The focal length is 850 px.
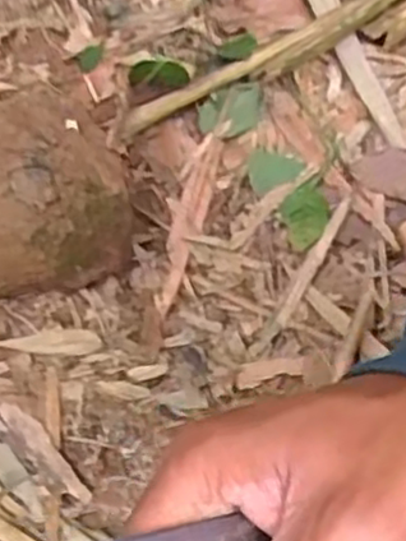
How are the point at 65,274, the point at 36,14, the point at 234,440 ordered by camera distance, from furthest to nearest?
the point at 36,14
the point at 65,274
the point at 234,440

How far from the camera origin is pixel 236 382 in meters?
0.687

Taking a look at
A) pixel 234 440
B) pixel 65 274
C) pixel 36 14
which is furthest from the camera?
pixel 36 14

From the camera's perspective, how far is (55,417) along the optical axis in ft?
2.281

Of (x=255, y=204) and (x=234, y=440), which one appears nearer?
(x=234, y=440)

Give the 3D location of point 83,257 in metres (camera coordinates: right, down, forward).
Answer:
(-0.096, -0.010, 0.686)

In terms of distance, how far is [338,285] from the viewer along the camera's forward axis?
27.65 inches

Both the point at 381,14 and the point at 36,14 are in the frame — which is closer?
the point at 381,14

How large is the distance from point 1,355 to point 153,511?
0.508 meters

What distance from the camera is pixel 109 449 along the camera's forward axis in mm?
697

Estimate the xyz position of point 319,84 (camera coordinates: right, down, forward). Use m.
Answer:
(0.098, -0.155, 0.749)

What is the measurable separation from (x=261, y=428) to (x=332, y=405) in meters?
0.020

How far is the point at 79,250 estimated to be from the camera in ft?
2.238

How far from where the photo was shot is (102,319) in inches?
28.06

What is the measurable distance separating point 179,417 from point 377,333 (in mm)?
173

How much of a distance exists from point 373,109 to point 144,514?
1.884 feet

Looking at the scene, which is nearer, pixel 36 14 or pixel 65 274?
pixel 65 274

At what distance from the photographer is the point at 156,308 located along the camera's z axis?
0.710 m

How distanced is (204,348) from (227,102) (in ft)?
0.694

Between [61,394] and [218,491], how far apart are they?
0.495 m

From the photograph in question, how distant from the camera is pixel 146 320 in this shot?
2.325 feet

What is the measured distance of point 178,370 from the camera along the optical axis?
696mm

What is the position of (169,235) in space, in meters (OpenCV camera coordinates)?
(-0.029, -0.029, 0.730)
